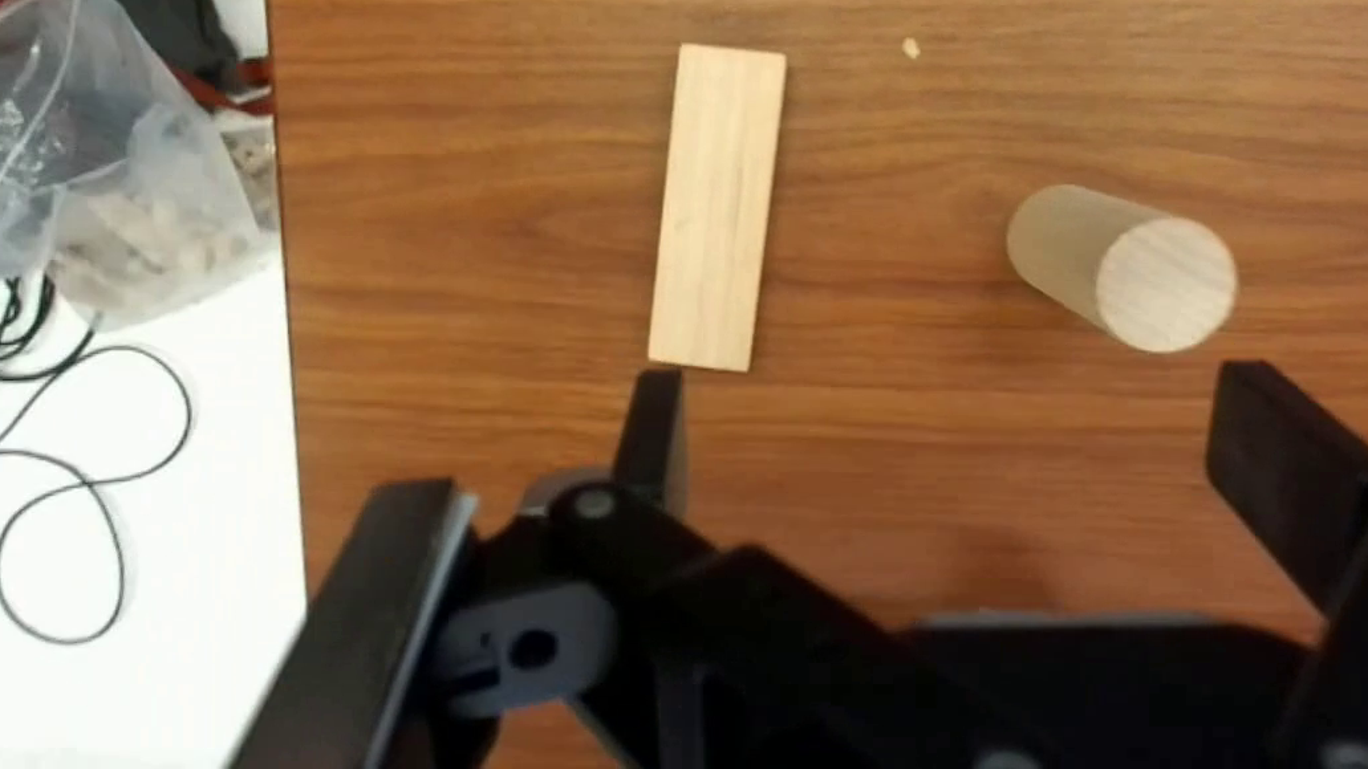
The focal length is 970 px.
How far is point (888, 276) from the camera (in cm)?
28.6
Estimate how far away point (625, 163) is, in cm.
28.5
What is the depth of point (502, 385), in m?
0.298
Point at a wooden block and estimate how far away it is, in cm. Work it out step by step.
Pixel: (726, 117)
Opposite edges: (695, 366), (734, 50)
Size in pixels = sqrt((734 - 695)^2 + (366 - 50)^2) = 318 px
Actual size: about 9.1 cm
Distance = focal length * actual size / size in pixels = 970 * 9.1 / 318 = 27.8 cm
